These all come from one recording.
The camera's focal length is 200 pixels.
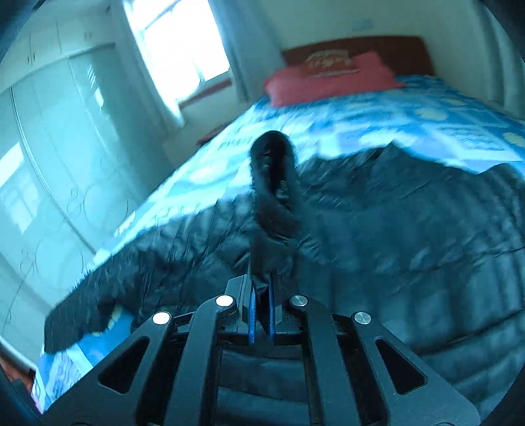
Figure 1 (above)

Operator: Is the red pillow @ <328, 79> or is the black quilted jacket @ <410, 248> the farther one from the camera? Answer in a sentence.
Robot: Measured from the camera, the farther of the red pillow @ <328, 79> and the black quilted jacket @ <410, 248> is the red pillow.
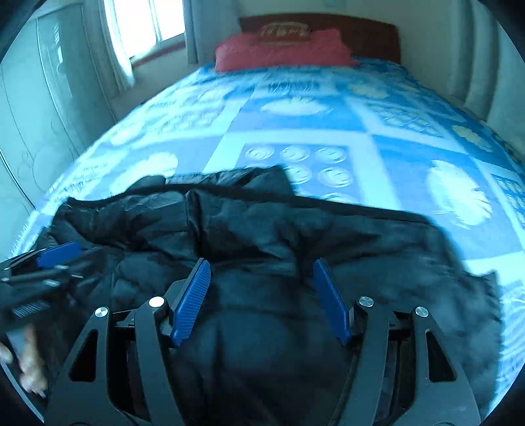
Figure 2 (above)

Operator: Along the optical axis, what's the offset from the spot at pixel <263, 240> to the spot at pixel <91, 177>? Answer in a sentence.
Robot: Depth-wise, the spot at pixel <91, 177> exceeds the spot at pixel <263, 240> by 186 millimetres.
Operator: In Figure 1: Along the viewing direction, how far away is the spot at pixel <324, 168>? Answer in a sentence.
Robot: The spot at pixel <324, 168> has a depth from the camera of 302 millimetres.
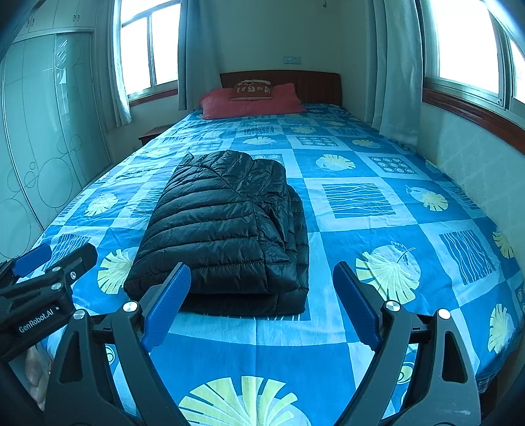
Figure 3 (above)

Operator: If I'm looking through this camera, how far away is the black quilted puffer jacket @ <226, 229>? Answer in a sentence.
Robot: The distance from the camera to the black quilted puffer jacket @ <226, 229> is 250 millimetres.
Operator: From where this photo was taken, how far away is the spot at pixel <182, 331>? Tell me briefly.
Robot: The spot at pixel <182, 331> sits 213 millimetres from the camera.
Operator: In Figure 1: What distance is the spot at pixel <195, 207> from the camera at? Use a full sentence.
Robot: The distance from the camera to the spot at pixel <195, 207> comes out to 404 millimetres.
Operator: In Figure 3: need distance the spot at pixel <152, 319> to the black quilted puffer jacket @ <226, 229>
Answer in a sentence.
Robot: Measured in 3D, the distance from the spot at pixel <152, 319> to the black quilted puffer jacket @ <226, 229> is 186 millimetres.
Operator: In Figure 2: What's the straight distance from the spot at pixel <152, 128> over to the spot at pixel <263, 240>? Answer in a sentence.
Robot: Measured in 3D, the distance from the spot at pixel <152, 128> to the spot at pixel <263, 240> is 478 millimetres.
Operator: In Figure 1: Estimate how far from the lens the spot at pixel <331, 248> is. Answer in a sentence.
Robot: From where the picture was taken, the spot at pixel <331, 248> is about 195 millimetres away.
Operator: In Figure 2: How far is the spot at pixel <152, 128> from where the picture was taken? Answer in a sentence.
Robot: The picture puts the spot at pixel <152, 128> at a depth of 441 millimetres.
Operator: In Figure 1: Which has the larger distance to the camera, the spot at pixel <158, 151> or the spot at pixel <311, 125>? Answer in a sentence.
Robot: Of the pair the spot at pixel <158, 151> and the spot at pixel <311, 125>, the one farther out is the spot at pixel <158, 151>.
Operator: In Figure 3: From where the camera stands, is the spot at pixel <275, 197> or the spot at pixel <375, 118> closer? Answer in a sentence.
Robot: Looking at the spot at pixel <275, 197> and the spot at pixel <375, 118>, the camera sits closer to the spot at pixel <275, 197>.
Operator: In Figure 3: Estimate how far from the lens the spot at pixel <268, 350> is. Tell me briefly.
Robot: The depth of the spot at pixel <268, 350> is 201 millimetres.
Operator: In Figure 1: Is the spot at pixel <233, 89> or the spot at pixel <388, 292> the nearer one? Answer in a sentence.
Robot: Comparing the spot at pixel <233, 89> with the spot at pixel <388, 292>, the nearer to the camera is the spot at pixel <388, 292>.
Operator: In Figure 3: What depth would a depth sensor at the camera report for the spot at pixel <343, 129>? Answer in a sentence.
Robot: In camera coordinates, the spot at pixel <343, 129> has a depth of 1009 millimetres.
